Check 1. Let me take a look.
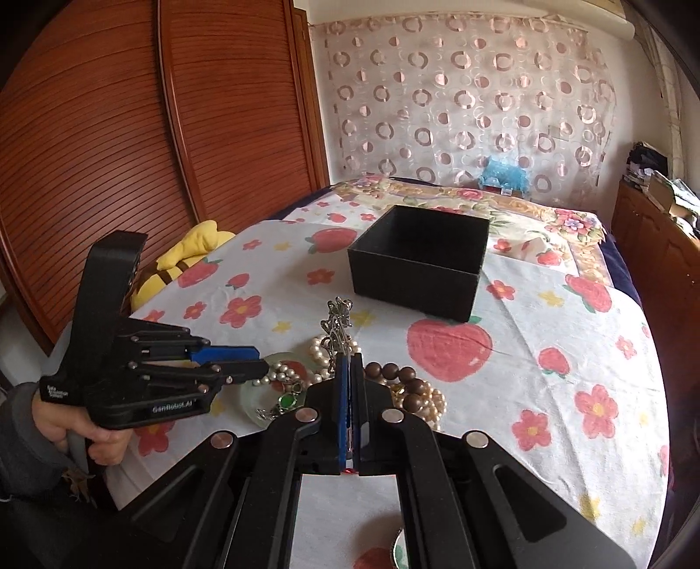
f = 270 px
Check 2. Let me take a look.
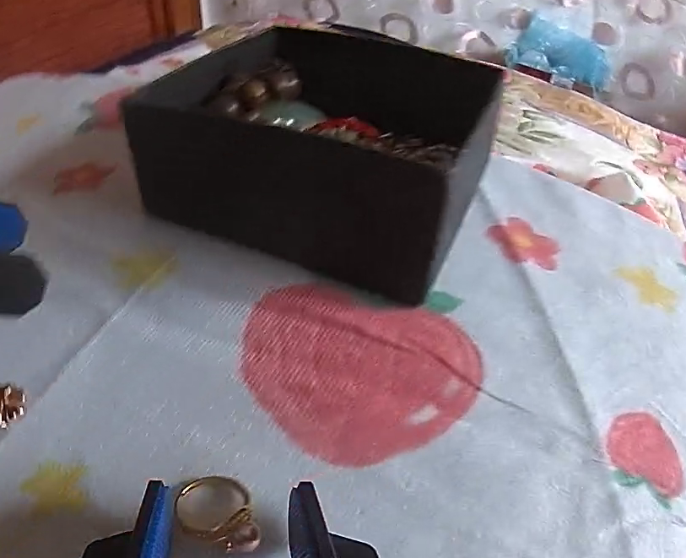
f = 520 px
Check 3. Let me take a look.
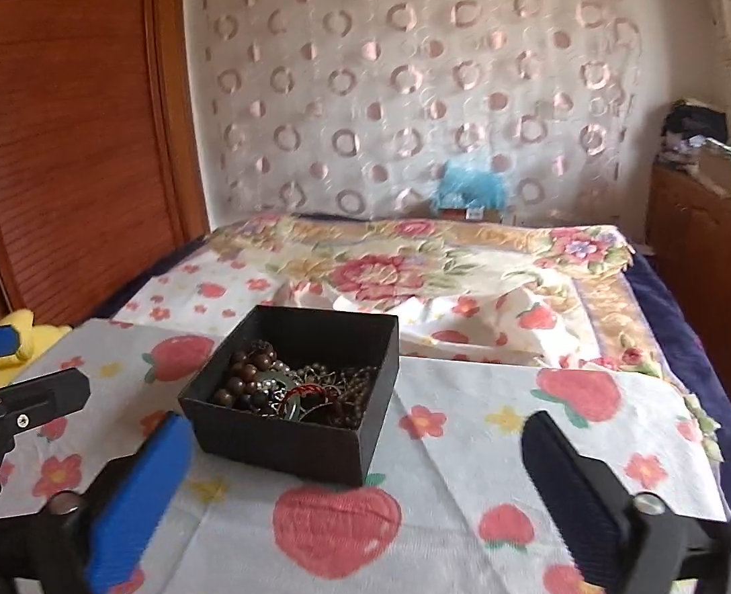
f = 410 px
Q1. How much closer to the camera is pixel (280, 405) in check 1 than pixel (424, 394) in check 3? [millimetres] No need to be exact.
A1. 133 millimetres

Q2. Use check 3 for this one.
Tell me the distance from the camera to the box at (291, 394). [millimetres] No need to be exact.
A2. about 286 millimetres

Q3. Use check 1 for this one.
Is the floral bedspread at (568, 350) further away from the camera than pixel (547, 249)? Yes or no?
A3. no

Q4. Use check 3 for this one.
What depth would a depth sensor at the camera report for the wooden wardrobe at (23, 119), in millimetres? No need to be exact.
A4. about 659 millimetres

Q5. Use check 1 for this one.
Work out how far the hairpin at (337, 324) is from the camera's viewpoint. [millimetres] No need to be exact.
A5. about 170 millimetres

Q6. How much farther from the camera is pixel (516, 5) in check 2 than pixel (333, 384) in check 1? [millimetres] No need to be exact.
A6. 1598 millimetres

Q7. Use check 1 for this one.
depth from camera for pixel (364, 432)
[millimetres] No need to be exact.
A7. about 74 millimetres

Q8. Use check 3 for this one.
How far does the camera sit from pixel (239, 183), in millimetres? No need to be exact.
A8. about 2244 millimetres

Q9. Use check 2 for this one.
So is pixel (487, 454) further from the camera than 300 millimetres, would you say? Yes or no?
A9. no

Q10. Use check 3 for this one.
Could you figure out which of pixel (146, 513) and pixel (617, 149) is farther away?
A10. pixel (617, 149)

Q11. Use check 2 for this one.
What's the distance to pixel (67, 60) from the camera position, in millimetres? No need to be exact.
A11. about 969 millimetres

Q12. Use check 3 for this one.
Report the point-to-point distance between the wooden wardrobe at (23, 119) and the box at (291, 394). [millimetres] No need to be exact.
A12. about 978 millimetres

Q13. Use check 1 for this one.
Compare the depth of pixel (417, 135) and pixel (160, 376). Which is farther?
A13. pixel (417, 135)

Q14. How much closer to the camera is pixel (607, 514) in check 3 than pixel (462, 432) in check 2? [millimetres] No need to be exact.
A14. 87 millimetres

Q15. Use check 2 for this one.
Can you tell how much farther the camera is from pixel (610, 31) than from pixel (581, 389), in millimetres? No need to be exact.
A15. about 1432 millimetres

